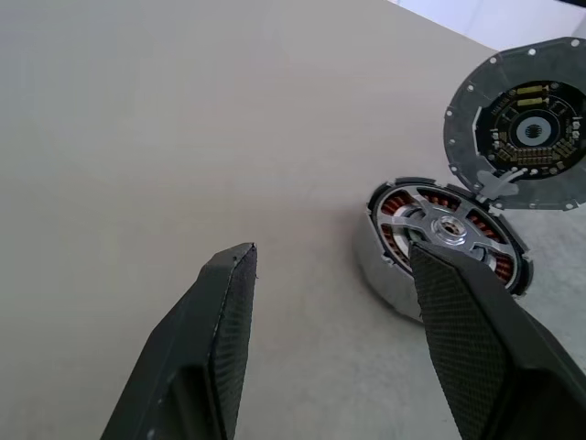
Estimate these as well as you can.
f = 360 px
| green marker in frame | No. |
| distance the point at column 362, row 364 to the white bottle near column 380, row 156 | Not visible. |
